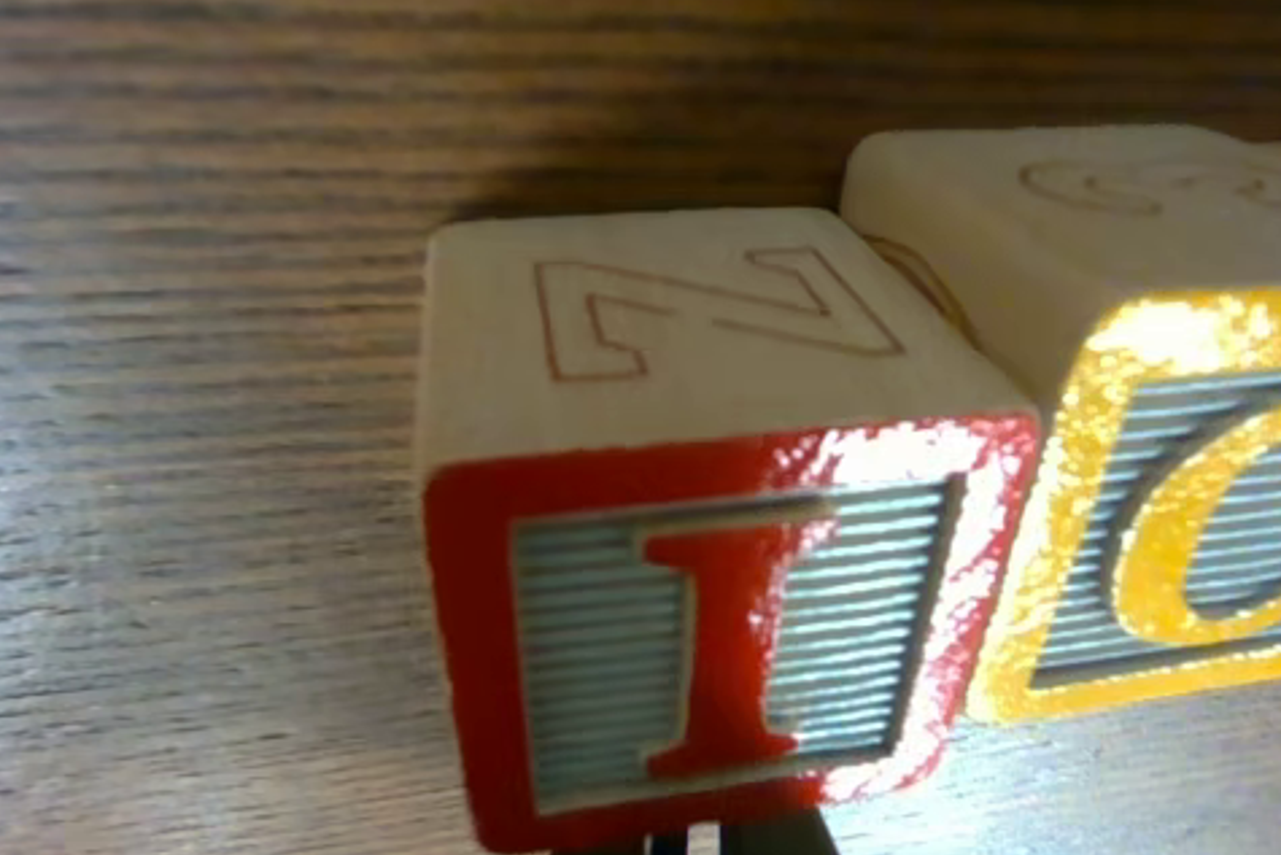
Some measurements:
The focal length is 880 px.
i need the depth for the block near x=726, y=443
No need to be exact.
About 4 centimeters.
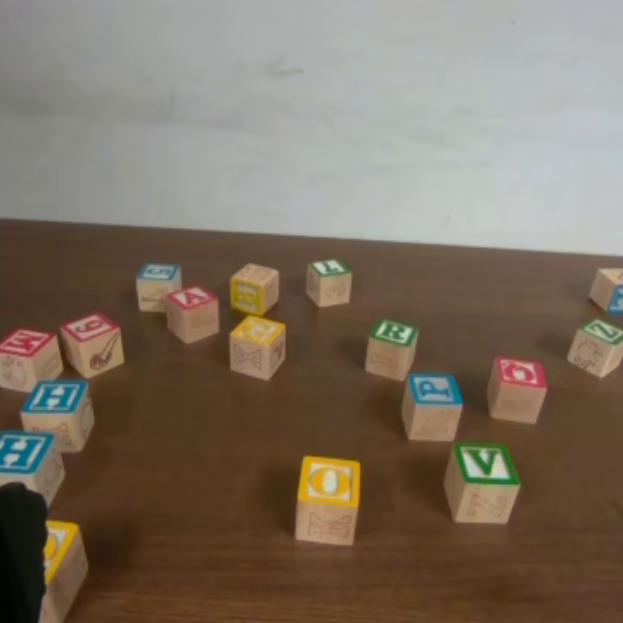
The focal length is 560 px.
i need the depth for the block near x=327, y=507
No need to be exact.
About 28 centimeters.
